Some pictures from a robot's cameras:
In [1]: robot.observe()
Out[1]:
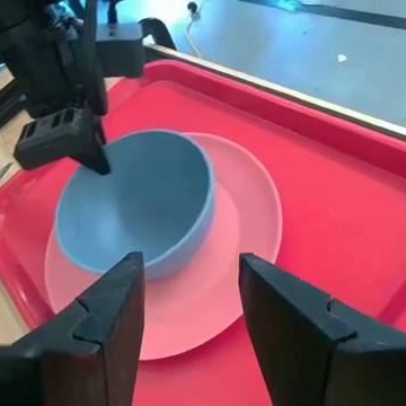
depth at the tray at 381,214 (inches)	12
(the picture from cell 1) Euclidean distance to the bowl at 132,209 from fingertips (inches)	11
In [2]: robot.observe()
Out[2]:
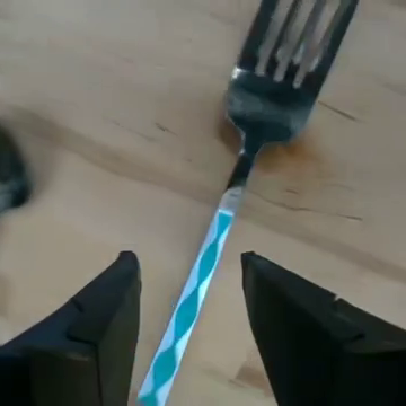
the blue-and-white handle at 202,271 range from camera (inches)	6
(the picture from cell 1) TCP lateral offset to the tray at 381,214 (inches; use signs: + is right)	7
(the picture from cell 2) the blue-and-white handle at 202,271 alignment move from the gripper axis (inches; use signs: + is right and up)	(0, -1)
